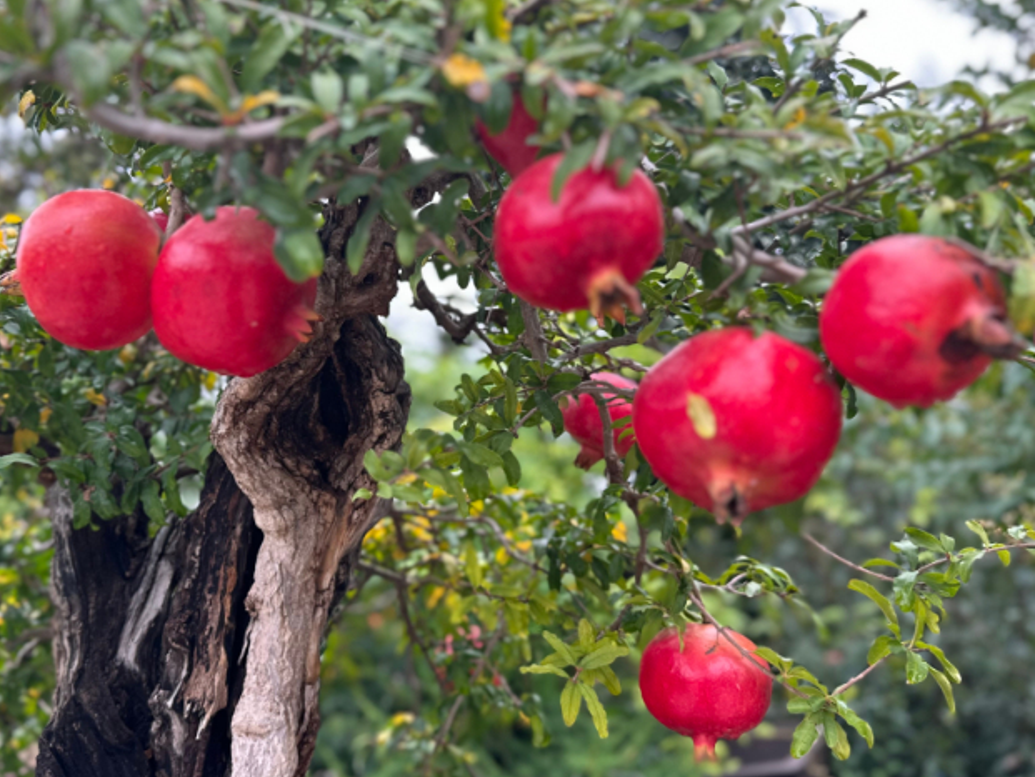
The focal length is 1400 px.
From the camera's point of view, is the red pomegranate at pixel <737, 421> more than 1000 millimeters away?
no
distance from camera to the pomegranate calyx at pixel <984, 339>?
approximately 583 millimeters
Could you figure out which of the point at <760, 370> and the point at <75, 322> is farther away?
the point at <75, 322>
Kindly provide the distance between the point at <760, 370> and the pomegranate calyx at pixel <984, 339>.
approximately 93 millimeters
